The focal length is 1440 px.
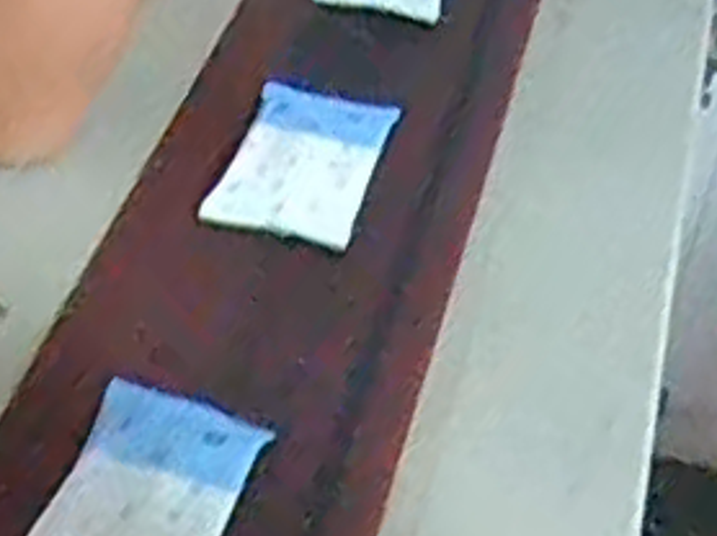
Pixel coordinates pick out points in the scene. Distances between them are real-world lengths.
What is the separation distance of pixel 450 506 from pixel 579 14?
2.373ft

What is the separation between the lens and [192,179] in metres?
0.828

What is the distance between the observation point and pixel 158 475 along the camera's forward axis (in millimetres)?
683

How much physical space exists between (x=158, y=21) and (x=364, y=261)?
0.240m

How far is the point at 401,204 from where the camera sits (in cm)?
86.2

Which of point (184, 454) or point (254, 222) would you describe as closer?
point (184, 454)

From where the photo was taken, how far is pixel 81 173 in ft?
2.776

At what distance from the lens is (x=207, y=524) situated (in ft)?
2.193

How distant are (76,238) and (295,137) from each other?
14.7 centimetres

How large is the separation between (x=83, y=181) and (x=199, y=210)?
2.99 inches

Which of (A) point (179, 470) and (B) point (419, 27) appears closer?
(A) point (179, 470)

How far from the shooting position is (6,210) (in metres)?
0.855

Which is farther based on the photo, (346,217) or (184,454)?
(346,217)

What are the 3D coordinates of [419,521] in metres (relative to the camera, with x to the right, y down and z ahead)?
(0.028, 0.120, 0.685)

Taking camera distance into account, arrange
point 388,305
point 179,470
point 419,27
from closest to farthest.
point 179,470
point 388,305
point 419,27

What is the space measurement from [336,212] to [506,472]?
0.205 meters

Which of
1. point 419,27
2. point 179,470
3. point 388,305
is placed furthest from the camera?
point 419,27

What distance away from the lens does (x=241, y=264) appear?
2.711ft

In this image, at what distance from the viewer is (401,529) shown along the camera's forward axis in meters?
0.683

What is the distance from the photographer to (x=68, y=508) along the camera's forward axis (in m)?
0.663

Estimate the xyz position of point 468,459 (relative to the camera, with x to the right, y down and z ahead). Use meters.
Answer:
(0.053, 0.093, 0.698)

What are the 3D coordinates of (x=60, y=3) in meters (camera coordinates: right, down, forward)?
(-0.173, -0.153, 0.830)

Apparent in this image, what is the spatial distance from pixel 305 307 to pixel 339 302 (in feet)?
0.064
